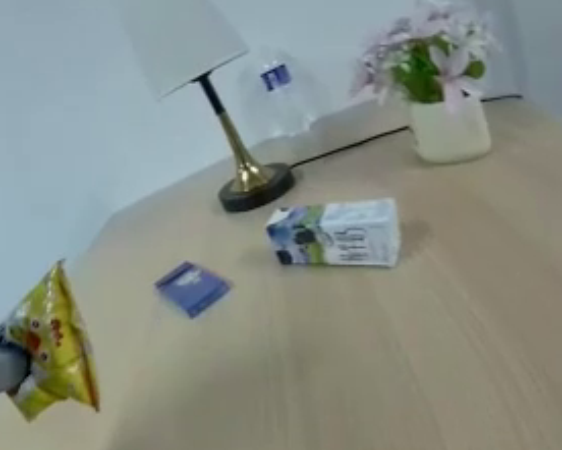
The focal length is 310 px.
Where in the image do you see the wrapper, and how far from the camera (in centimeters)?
(49, 343), 12.4 centimeters

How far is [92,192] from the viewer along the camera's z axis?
2.704 feet

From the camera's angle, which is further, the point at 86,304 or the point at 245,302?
the point at 86,304

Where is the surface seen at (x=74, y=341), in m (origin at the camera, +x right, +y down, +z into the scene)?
(-0.107, 0.059, 0.129)

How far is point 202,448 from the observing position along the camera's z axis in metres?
0.173

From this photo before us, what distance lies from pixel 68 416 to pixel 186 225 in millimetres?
389

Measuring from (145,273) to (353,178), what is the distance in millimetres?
340

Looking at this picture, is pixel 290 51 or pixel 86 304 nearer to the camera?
pixel 86 304

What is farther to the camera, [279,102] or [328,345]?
[279,102]

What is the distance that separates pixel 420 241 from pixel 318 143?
40.2 centimetres

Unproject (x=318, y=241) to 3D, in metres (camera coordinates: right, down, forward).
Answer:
(0.036, 0.015, 0.311)

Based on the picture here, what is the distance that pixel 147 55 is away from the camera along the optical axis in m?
0.418

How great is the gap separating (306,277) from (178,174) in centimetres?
64.3

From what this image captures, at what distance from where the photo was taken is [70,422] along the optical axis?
207mm

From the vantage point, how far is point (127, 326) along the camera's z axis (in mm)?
330

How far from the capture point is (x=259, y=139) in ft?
2.757

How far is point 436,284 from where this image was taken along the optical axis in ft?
0.855

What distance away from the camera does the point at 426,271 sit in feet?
0.906
